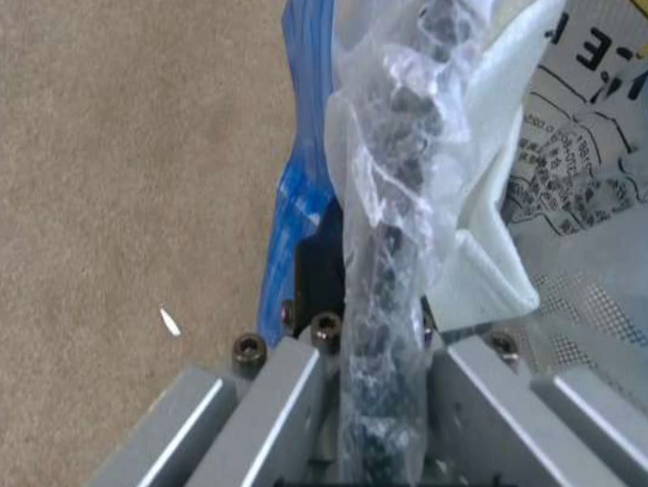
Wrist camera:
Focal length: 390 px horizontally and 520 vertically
1. does the spot at <203, 76> sit further than 100 cm away from the lens
No.
2. Length of the straight line joining the spot at <84, 176> and the spot at <203, 76> (cm)?
16.0 cm.
3. Can you tell if the spot at <47, 207> is more than 20 cm away from the camera?
Yes.
4. distance from camera to the spot at <25, 449> (cm)?
39.0 cm.
